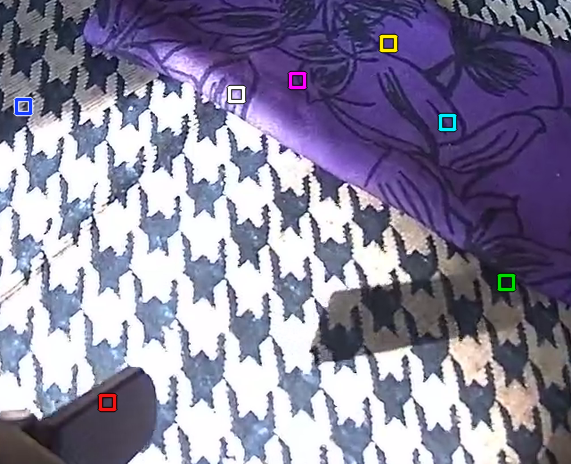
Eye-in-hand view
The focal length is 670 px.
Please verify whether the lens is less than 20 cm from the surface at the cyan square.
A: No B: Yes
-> A
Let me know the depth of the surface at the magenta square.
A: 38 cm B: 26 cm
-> B
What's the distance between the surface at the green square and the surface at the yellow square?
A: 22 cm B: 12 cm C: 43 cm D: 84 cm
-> B
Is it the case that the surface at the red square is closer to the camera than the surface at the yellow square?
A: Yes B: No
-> A
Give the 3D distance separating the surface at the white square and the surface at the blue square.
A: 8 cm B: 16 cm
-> A
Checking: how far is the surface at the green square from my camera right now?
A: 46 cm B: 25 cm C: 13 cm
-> B
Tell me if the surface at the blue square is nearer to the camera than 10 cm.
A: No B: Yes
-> A
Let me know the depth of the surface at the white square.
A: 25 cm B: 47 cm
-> A
